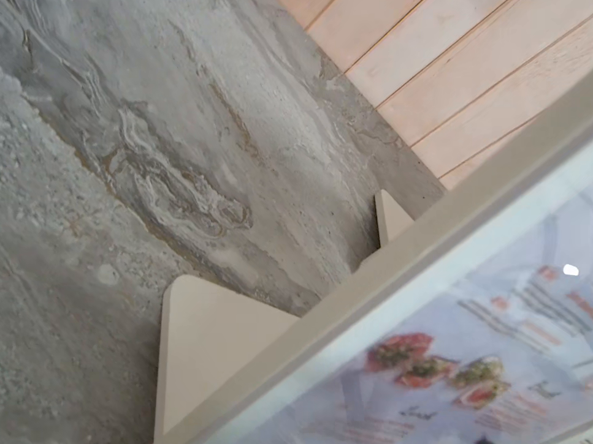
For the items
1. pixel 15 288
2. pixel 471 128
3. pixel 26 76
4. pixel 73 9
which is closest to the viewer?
pixel 15 288

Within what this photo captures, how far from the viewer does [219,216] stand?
0.855 feet

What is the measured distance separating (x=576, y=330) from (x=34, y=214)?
8.36 inches

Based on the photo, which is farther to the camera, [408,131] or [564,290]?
[408,131]

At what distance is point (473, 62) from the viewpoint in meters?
0.497

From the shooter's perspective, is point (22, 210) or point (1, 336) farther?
point (22, 210)

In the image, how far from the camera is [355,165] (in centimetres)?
41.5

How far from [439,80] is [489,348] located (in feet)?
1.505

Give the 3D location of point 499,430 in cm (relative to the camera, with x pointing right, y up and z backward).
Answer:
(8.2, -8.0, -16.8)

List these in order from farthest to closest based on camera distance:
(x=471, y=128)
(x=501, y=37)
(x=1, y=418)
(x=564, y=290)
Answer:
(x=471, y=128)
(x=501, y=37)
(x=1, y=418)
(x=564, y=290)

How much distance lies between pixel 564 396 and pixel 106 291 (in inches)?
7.69

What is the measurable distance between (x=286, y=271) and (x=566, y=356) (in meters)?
0.175

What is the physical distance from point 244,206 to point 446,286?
0.200 meters

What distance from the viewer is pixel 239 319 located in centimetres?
23.1

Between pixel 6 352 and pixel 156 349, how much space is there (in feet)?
0.202

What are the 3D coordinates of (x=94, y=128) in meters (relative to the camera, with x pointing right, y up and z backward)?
(-0.112, 0.048, -0.225)

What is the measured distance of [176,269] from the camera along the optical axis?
22.3 cm

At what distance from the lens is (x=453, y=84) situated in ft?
1.702

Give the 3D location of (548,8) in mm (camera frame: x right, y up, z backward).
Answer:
(270, 215, -454)

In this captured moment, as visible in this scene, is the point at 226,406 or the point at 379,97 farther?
the point at 379,97

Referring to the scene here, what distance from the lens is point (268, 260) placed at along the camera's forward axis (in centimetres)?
27.4

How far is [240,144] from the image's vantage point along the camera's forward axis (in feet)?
1.001

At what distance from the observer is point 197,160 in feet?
0.882
